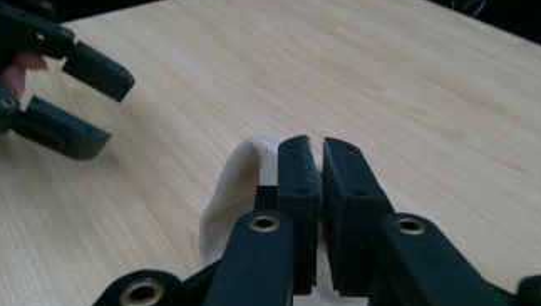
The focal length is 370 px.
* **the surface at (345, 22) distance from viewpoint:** 43.8 cm
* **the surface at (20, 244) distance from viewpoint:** 20.8 cm
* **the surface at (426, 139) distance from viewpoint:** 28.7 cm
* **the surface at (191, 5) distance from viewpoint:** 45.3 cm
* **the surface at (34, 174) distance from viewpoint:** 24.6 cm
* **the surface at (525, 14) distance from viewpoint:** 146.4 cm
